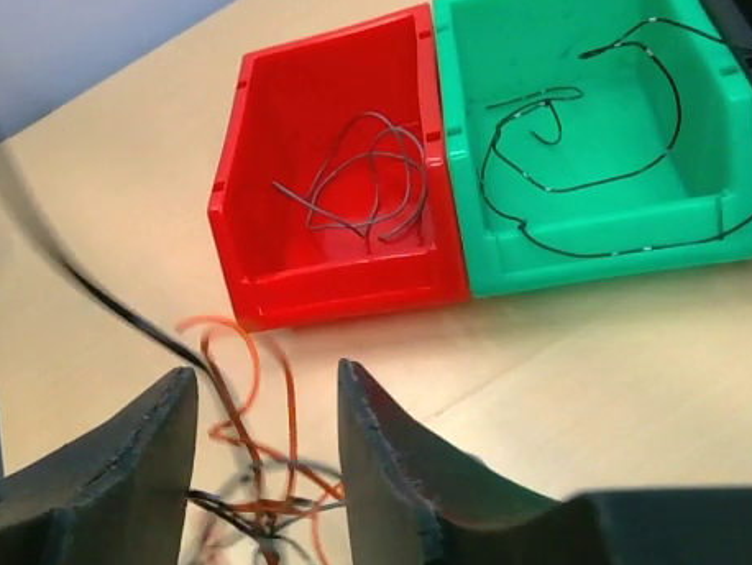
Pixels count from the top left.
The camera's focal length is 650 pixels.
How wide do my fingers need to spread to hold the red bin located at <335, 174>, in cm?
To fit around the red bin located at <335, 174>, the fingers should spread 11.9 centimetres.
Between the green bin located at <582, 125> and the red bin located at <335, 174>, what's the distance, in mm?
The red bin located at <335, 174> lies at a distance from the green bin located at <582, 125> of about 149 millimetres.
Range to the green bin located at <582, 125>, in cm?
The camera is separated from the green bin located at <582, 125> by 37.3 centimetres.
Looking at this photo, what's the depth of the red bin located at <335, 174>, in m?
The red bin located at <335, 174> lies at roughly 0.422 metres from the camera.
